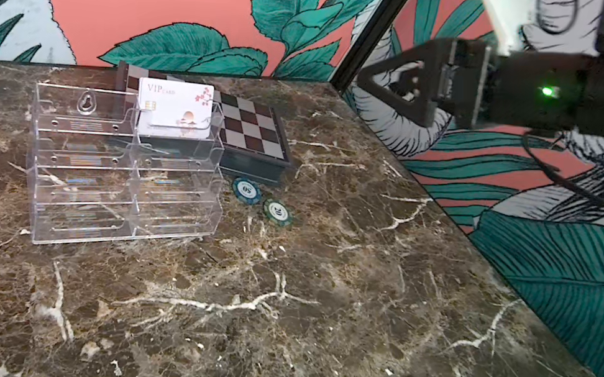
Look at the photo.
Between the point at <160, 348> and the point at <306, 114>, the one closer to the camera is the point at <160, 348>.
The range from the camera to the point at <26, 59> is 51cm.
The estimated depth of the point at <336, 104> from the camera is 86cm.
The range from the camera to the point at <227, 89> is 69cm.
From the lens, the point at <389, 267> is about 60cm away.
